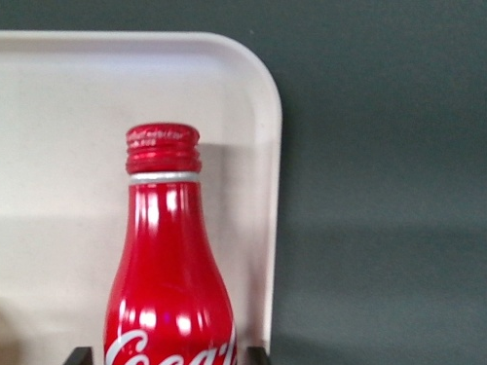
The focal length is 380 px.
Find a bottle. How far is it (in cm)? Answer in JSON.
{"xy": [169, 335], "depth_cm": 12.7}
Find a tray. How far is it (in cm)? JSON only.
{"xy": [1, 179], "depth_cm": 17.7}
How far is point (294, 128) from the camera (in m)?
0.170
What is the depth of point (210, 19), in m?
0.167
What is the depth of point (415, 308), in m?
0.175
